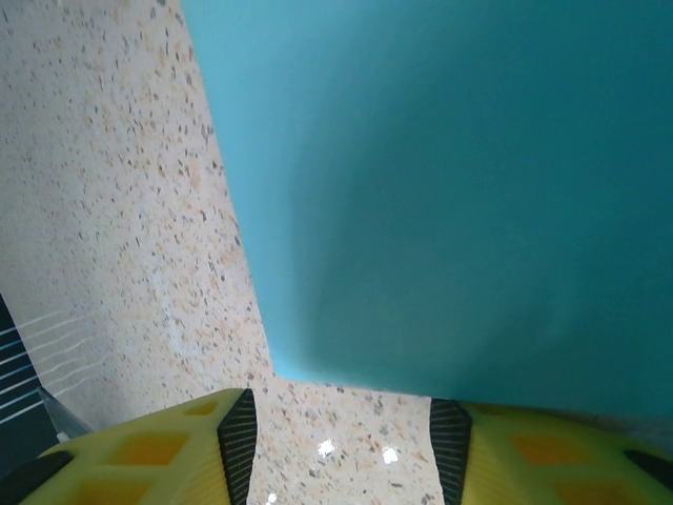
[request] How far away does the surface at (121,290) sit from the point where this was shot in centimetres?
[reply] 20.8 centimetres.
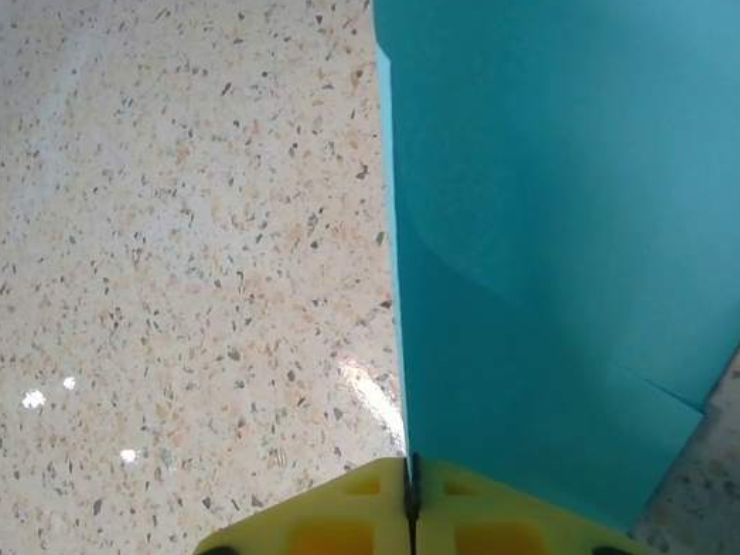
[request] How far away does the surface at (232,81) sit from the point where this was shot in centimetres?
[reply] 16.4 centimetres.
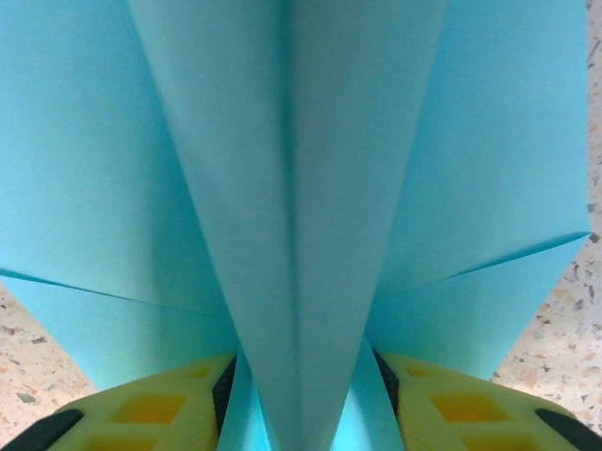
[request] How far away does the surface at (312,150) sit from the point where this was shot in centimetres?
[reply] 6.8 centimetres.
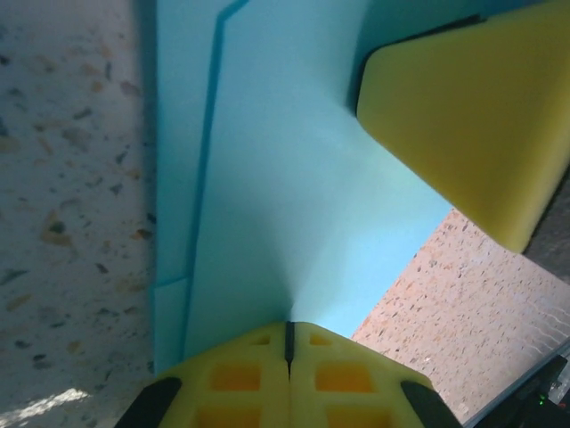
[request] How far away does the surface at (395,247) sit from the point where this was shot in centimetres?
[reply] 10.7 centimetres.
